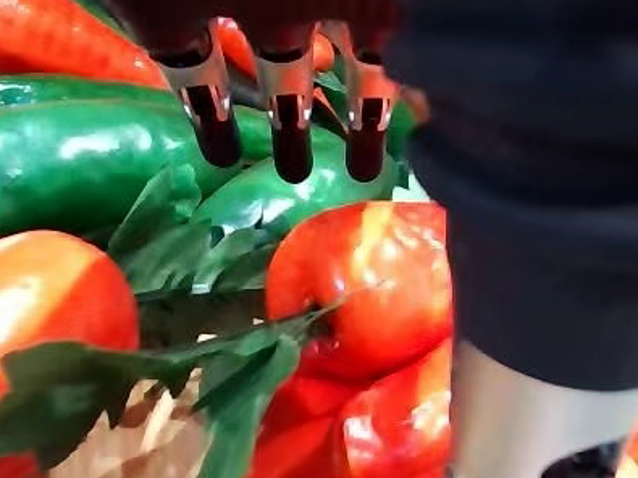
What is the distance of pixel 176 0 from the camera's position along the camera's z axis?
0.254 ft

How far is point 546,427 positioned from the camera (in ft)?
0.21

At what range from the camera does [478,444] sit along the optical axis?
70 millimetres

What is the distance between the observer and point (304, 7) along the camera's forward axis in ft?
0.24

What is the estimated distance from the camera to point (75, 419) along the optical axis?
0.10 meters

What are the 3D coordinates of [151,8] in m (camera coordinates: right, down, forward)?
(-0.025, -0.035, 0.080)

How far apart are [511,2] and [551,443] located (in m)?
0.06

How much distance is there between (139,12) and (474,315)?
0.07 metres

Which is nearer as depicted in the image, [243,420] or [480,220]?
[480,220]

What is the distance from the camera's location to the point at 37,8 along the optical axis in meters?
0.23

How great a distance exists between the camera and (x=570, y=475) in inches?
2.52

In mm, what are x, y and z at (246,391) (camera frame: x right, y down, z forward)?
(-15, 31, 98)

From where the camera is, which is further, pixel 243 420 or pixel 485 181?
pixel 243 420

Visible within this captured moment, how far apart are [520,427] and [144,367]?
7.8 centimetres

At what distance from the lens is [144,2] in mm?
79

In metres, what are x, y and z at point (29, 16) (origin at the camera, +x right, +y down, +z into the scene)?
(-0.121, -0.092, 0.223)

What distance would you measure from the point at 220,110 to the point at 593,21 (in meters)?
0.11

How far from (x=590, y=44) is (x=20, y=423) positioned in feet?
0.35

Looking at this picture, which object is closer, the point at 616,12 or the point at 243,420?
the point at 616,12

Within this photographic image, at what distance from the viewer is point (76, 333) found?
0.348 ft
